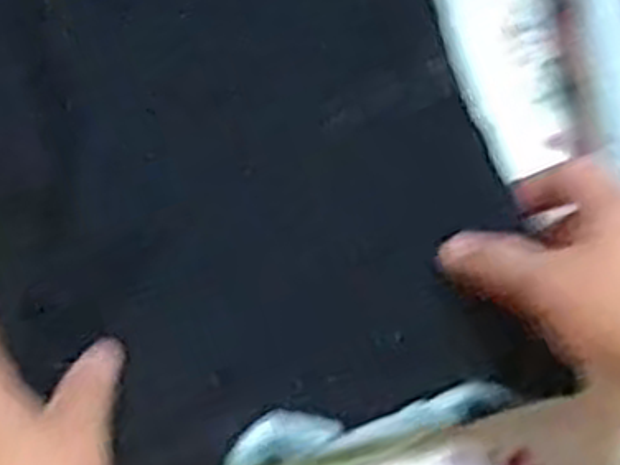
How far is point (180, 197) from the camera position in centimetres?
50.0

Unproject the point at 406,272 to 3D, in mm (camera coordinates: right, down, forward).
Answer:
(40, 16, 502)

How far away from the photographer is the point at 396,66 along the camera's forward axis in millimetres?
512

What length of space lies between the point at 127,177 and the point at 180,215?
0.028 metres

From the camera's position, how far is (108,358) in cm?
45.4

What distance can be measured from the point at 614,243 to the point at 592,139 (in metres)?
0.120

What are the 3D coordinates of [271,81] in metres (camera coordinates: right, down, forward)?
(-0.017, -0.065, 0.503)

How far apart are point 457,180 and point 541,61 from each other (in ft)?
0.241

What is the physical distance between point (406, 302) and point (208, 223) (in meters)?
0.089

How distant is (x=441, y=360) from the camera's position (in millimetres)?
498

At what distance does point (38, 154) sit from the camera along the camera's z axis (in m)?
0.489

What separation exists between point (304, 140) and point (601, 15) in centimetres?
14.3

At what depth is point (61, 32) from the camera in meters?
0.492

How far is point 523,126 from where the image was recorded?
1.699 feet

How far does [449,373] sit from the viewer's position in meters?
0.497

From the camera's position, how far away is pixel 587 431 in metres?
0.508

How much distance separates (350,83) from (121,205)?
0.112m

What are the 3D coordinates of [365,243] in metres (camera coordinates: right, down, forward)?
(0.023, 0.004, 0.504)
